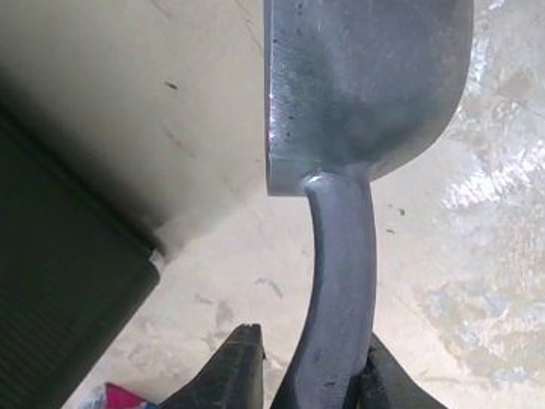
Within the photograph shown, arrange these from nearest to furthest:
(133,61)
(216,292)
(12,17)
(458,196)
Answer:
(458,196), (133,61), (12,17), (216,292)

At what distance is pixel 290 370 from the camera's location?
0.12 meters

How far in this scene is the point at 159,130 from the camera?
37.3 centimetres

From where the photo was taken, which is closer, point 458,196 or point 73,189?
point 458,196

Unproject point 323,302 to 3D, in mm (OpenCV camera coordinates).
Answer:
(9, 18, 118)

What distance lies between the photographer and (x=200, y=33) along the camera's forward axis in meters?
0.32

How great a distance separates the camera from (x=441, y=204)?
30.5 cm

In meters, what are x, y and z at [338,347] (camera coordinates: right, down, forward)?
(0.012, 0.025, 0.114)

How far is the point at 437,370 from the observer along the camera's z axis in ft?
1.26

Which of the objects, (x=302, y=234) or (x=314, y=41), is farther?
(x=302, y=234)

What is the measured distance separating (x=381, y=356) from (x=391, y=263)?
22.8cm

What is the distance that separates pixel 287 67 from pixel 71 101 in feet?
1.01

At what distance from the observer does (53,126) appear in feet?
1.38

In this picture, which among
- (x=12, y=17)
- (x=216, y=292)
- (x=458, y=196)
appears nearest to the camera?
(x=458, y=196)

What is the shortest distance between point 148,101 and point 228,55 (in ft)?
0.22

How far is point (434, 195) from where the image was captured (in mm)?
305

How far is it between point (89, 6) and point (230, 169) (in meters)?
0.11

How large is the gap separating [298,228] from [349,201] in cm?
24.6

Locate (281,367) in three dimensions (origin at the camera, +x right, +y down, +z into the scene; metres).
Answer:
(0.007, 0.118, 0.468)

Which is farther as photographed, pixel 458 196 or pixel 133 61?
pixel 133 61

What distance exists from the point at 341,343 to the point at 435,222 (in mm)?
211

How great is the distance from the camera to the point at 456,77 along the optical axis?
0.12m

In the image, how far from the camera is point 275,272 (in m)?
0.40
